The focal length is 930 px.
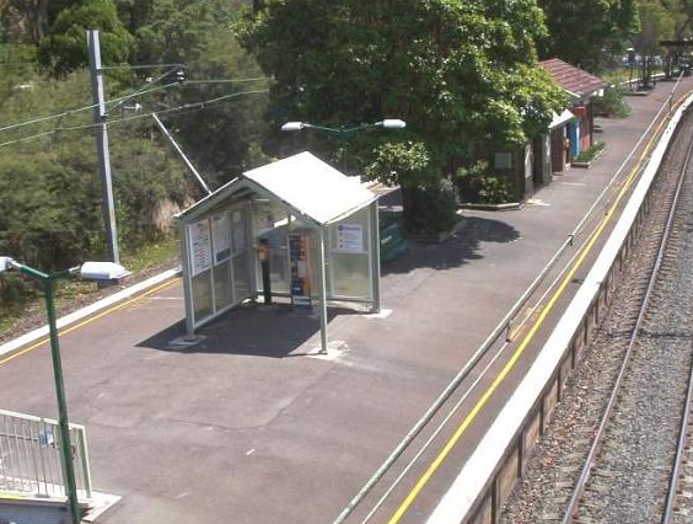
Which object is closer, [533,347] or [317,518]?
[317,518]

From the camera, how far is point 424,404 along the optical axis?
1408 centimetres

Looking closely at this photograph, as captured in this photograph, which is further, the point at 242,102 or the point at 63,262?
the point at 242,102

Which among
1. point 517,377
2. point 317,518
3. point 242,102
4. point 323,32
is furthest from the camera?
point 242,102

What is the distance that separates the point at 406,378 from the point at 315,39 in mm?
12063

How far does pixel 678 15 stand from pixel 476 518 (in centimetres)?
7438

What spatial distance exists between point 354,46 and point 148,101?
11.4m

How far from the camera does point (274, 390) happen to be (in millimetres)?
14478

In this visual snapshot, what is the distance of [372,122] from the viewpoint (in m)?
23.4

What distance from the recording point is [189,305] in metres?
17.0

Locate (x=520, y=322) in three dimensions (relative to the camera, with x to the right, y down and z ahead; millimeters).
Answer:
(3389, 1185, 18052)

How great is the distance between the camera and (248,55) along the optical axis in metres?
34.4

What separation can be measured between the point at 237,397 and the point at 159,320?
5.12 metres

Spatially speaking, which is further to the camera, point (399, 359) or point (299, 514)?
point (399, 359)

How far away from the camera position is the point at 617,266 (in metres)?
23.1

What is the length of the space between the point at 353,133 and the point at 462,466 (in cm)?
1186

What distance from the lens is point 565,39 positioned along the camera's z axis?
45633 mm

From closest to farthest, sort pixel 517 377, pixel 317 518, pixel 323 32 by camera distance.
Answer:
pixel 317 518
pixel 517 377
pixel 323 32

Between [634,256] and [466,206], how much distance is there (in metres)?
6.03

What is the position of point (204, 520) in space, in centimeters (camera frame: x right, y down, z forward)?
(-160, 291, 1047)

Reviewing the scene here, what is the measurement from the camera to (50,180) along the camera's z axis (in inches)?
964

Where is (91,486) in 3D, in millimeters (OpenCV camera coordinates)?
(-3062, 2694, 11214)

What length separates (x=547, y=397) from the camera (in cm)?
1450
